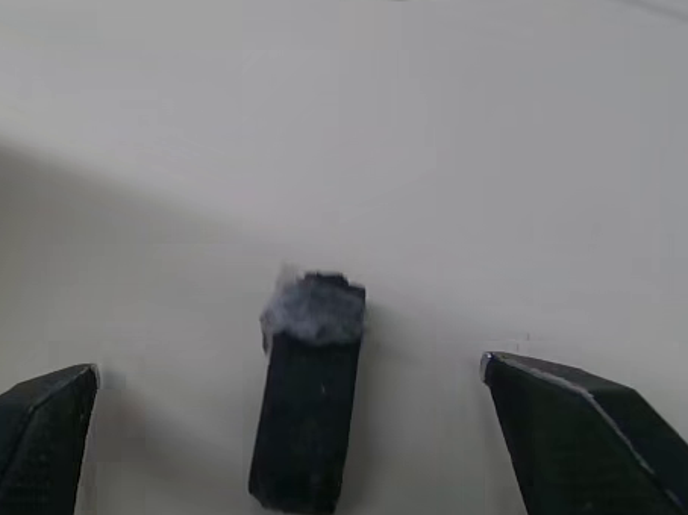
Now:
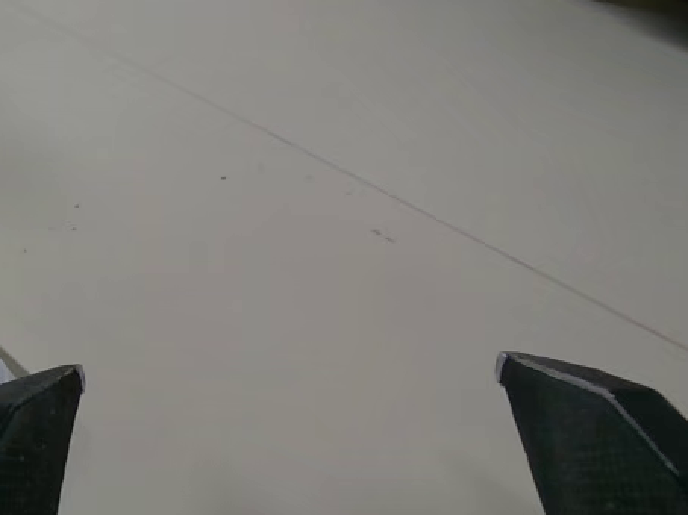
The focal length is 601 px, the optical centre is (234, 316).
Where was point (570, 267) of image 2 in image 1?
[625, 4]
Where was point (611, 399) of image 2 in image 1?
on the gripper
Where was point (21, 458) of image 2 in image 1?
on the gripper
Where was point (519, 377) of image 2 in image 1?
on the gripper
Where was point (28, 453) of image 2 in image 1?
on the gripper
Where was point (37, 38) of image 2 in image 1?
out of view
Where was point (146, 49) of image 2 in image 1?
out of view
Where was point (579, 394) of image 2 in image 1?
on the gripper
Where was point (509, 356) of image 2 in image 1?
on the gripper
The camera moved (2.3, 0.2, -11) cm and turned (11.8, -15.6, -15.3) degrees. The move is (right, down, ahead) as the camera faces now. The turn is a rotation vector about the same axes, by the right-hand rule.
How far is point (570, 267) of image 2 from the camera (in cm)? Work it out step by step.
In image 1: (625, 4)
Lens distortion: small
Corrected for the turn = (625, 4) rotated by (-11.8, 15.6, 15.3) degrees = (943, 241)
Parallax in x = 943 - 570 = 373 px
Pixels from centre = 943 - 234 = 709 px
Depth = (focal length * move right - pixels from centre * move ahead) / parallax = (601 * 2.3 - 709 * (-11)) / 373 = (1382.3 - (-7799)) / 373 = 9181.3 / 373 = 24.6 cm
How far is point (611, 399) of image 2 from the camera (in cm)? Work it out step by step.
In image 1: it moves with the camera, so can't triangulate
Depth by eye ≈ 7.3 cm
